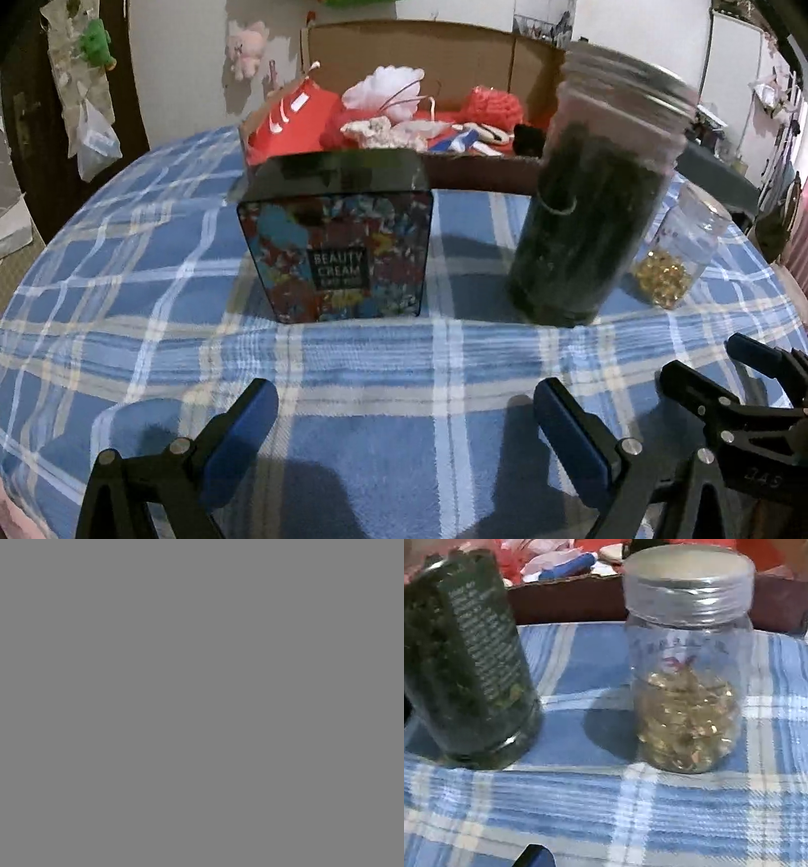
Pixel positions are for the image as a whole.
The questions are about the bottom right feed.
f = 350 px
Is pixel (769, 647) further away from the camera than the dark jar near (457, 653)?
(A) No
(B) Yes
B
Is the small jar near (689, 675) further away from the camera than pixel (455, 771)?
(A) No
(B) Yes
A
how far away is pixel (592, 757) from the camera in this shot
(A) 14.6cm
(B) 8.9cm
A
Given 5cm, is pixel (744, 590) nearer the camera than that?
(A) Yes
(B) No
B
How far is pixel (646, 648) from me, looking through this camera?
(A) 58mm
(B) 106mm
B
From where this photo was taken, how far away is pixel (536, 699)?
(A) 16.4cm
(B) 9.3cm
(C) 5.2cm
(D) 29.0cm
A
